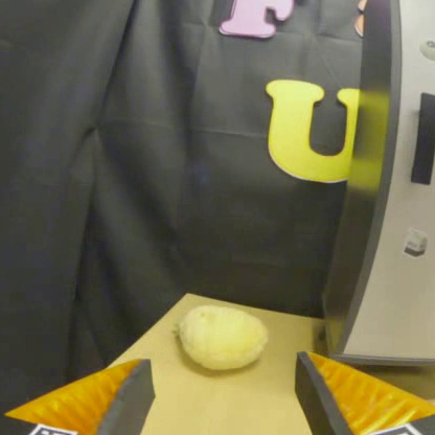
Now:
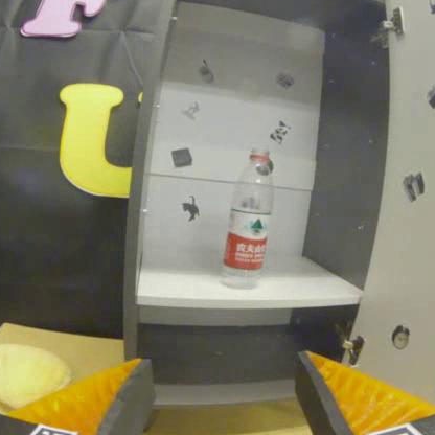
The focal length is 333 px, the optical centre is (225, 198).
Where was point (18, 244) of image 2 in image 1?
[221, 218]
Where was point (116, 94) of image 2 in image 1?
[317, 91]
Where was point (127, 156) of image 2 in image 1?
[331, 146]
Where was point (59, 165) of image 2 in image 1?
[267, 151]
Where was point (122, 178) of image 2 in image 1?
[327, 165]
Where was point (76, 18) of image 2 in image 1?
[270, 21]
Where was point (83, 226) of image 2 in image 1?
[285, 206]
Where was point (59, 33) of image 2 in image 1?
[256, 34]
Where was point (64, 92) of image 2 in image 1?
[270, 86]
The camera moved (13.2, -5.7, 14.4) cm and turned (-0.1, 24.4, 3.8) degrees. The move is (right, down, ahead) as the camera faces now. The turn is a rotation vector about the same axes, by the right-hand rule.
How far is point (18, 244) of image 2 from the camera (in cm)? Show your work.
In image 1: (221, 218)
Lens distortion: too large to triangulate
Depth ≈ 75.6 cm
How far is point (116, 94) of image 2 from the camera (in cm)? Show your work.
In image 1: (317, 91)
Lens distortion: too large to triangulate
Depth ≈ 79.6 cm
